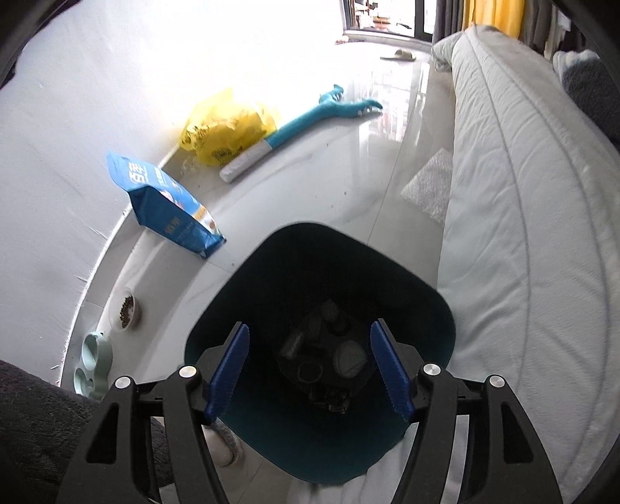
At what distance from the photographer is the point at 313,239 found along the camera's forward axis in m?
0.247

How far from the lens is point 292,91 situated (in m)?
0.904

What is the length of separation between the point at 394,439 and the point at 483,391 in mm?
139

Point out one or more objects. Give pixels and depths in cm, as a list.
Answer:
- dark trash bin [248, 279]: 24.5 cm

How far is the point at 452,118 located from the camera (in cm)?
70.1

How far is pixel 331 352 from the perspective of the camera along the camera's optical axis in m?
0.428

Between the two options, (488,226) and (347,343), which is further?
(347,343)

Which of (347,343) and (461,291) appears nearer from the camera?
(461,291)

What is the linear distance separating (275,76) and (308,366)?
1269 mm

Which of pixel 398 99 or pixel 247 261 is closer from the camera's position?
pixel 247 261

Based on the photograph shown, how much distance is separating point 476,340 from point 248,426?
0.218m

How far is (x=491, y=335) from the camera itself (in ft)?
0.384

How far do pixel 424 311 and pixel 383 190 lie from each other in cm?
46.7

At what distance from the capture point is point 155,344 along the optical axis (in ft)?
1.676

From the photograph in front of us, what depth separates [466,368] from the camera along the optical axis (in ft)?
0.427

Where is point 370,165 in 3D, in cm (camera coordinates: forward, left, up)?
(63.9, -17.6, 27.8)

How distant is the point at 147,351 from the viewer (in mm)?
506

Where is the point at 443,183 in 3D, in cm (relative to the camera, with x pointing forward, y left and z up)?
(57.5, -38.1, 21.9)
